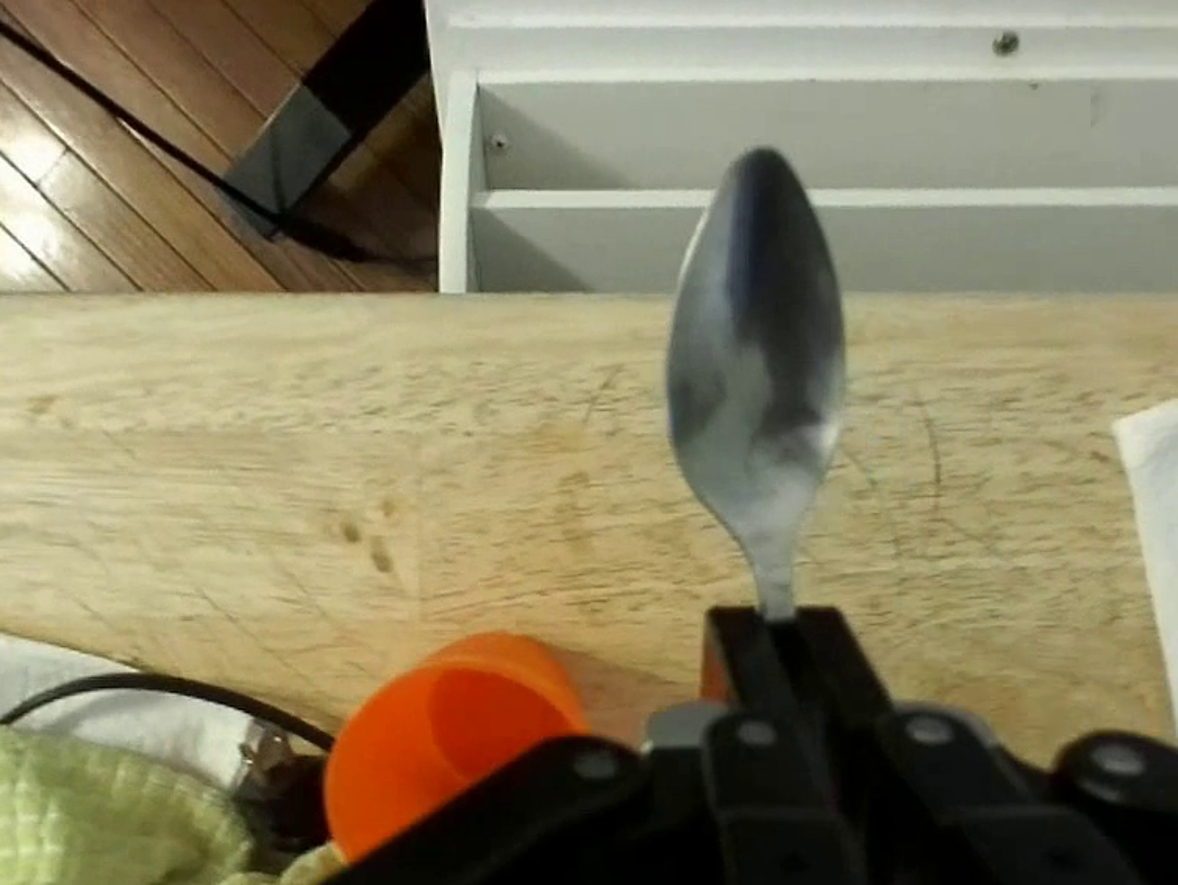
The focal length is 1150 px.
**Question:** Of the cup and the metal spoon, which is a longer way from the camera?
**Answer:** the cup

**Question:** Whats the length of the metal spoon
Report lengths in m.
**Answer:** ~0.062 m

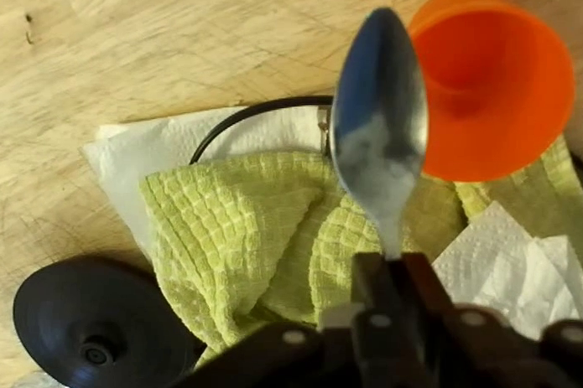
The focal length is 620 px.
**Question:** Whats the length of the spoon
Report lengths in m.
**Answer:** ~0.055 m

